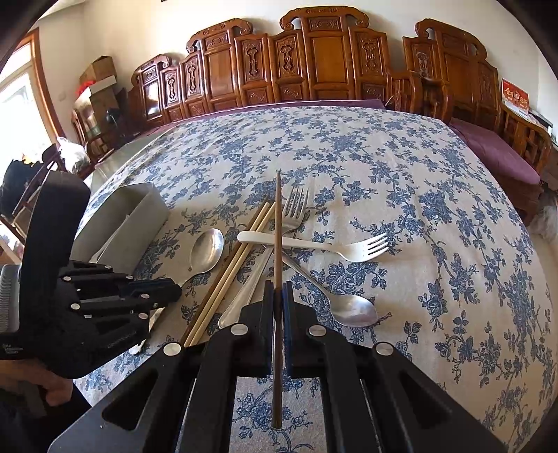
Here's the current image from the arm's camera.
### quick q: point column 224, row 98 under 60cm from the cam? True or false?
false

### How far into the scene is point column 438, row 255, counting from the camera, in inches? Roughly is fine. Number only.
7

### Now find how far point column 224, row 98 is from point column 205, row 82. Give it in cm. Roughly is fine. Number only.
21

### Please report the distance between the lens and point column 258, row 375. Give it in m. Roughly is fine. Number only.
0.07

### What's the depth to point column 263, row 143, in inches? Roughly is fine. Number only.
16

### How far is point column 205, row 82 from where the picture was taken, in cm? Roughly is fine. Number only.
115

